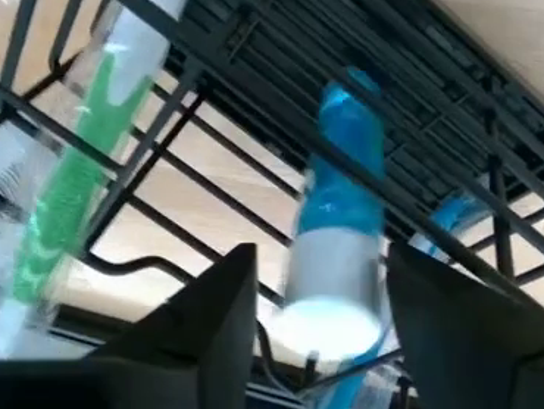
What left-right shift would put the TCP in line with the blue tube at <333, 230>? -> 3 mm to the right
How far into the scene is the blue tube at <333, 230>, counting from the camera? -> 107 mm
